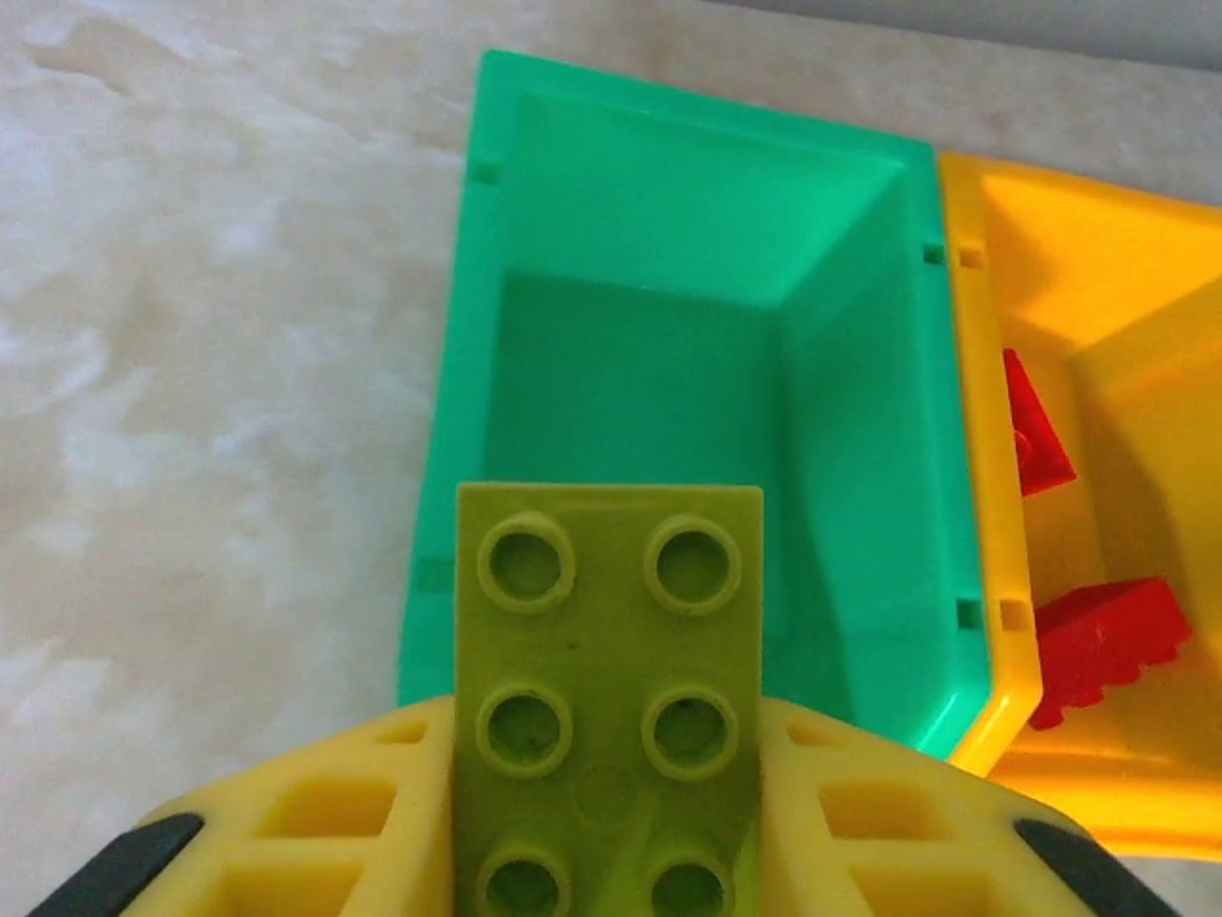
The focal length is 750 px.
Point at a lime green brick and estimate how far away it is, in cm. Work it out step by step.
Position in the image: (608, 602)
Edges: (458, 699), (757, 703)
Apparent span = √((757 − 458)² + (703 − 699)²) = 299 px
Real span ≈ 2.8 cm
Distance from the camera = focal length × real span ÷ apparent span = 750 × 2.8 ÷ 299 = 7.0 cm
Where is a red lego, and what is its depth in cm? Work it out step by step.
Position in the image: (1045, 467)
Edges: (1004, 350), (1050, 486)
Apparent span = √((1050 − 1004)² + (486 − 350)²) = 144 px
Real span ≈ 4.7 cm
Distance from the camera = focal length × real span ÷ apparent span = 750 × 4.7 ÷ 144 = 24.5 cm
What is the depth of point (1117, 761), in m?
0.219
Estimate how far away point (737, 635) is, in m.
0.071
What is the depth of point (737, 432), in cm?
24.3
